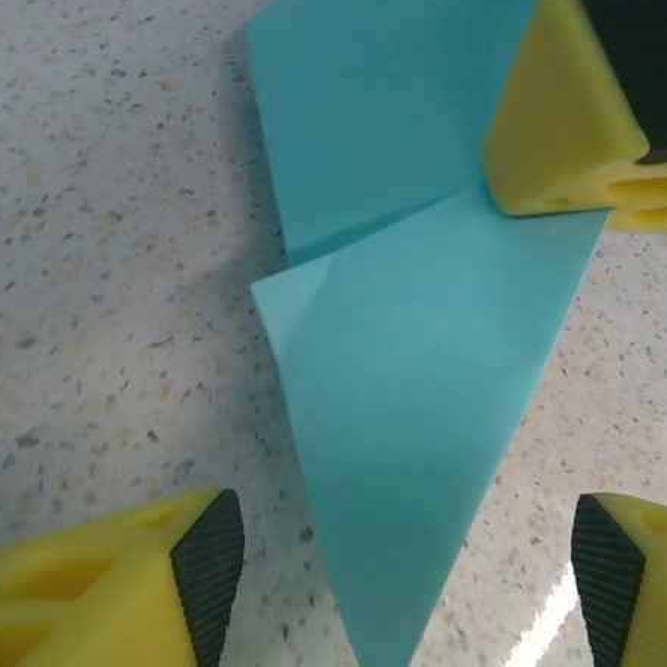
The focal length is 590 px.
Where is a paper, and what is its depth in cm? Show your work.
Location: (415, 322)
Opposite edges: (260, 308), (570, 302)
Size in pixels = sqrt((570 - 260)^2 + (308 - 302)^2) = 310 px
True size ≈ 6.7 cm
Depth = focal length * true size / size in pixels = 590 * 6.7 / 310 = 12.8 cm
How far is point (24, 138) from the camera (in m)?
0.18
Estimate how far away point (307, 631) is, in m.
0.15
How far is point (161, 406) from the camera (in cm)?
15.8
